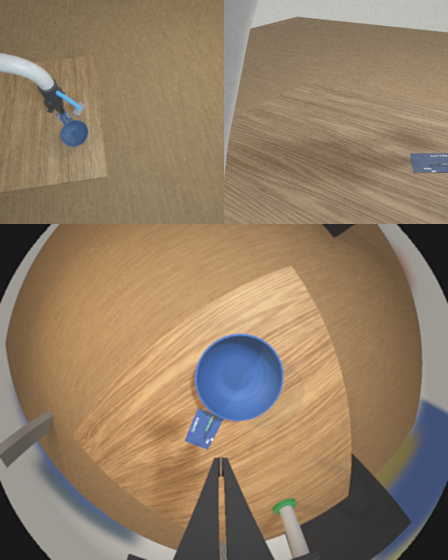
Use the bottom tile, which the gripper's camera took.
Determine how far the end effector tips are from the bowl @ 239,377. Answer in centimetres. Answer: About 15.9 cm
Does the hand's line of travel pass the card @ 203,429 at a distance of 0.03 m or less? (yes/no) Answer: No
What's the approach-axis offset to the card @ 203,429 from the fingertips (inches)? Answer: About 6.0 in
